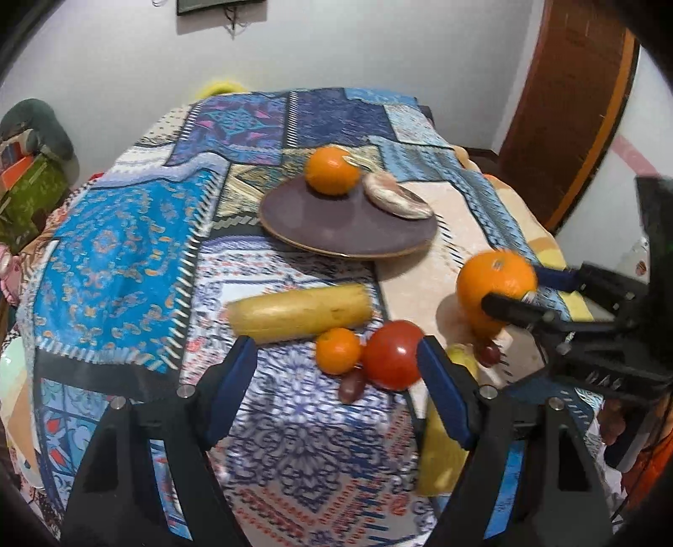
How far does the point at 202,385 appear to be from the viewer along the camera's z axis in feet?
0.239

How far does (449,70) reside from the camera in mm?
1166

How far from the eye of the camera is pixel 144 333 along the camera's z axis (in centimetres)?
16.4

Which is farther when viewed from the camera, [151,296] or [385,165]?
[385,165]

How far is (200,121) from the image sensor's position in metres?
0.363

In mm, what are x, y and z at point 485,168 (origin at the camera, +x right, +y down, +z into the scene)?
(1200, -828, 1728)

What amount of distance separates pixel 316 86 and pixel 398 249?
4.231 feet

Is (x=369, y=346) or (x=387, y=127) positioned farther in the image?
(x=387, y=127)

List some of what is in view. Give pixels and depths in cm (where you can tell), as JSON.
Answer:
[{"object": "red tomato", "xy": [393, 353], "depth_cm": 15.8}, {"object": "wooden door", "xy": [580, 96]}, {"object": "patterned cloth", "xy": [126, 252], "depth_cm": 19.9}, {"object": "grape", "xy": [353, 389], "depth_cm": 16.1}]

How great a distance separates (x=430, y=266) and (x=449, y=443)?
17.2 cm

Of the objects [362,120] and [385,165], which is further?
[362,120]

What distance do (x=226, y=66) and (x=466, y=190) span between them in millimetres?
1209

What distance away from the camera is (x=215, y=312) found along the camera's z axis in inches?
7.82

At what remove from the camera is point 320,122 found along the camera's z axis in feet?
1.469

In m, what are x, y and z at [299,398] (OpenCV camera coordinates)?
(-0.026, 0.089, 0.165)

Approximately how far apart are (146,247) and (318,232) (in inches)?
7.43

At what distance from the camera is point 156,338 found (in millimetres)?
170

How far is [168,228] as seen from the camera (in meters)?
0.249
